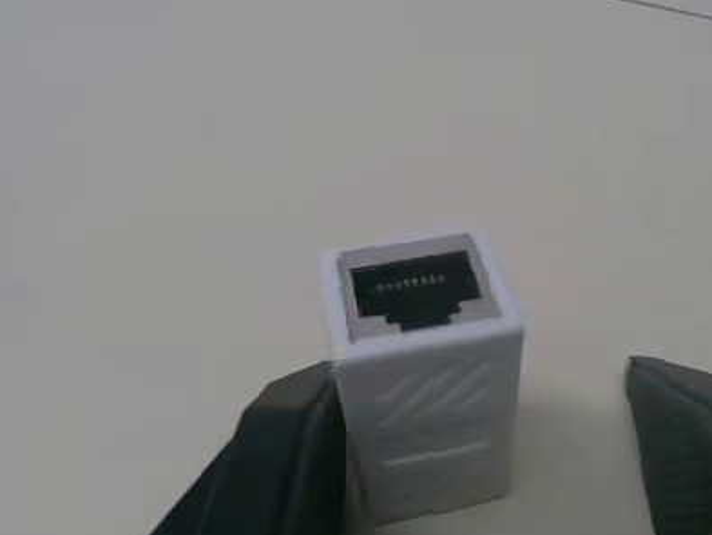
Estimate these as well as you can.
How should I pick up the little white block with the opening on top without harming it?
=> Hold it gently by its flat outer sides and keep anything from poking the metal contacts inside the opening.
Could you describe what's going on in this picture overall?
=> A small white block with a dark socket in its top stands on a plain, pale surface. Two dark gripper fingers reach in from the bottom of the view, one on either side of it. The rest of the surface is bare apart from a thin dark line in the top right corner.
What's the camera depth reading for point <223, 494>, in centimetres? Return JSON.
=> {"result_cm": 6.6}
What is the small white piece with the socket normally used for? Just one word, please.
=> Networking
